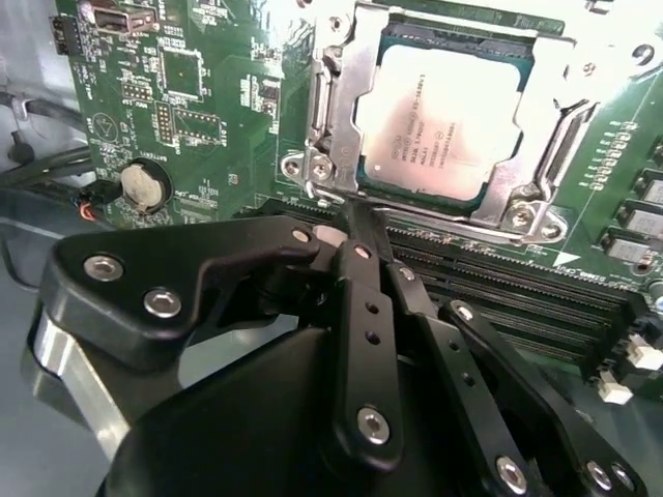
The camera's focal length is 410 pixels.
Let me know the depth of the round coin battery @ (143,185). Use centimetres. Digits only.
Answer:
17.6
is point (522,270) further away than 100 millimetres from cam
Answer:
Yes.
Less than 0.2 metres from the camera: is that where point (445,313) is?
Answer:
Yes.
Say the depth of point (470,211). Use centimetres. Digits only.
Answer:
14.0
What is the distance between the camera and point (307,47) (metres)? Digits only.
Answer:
0.132
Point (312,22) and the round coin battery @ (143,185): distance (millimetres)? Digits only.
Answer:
100
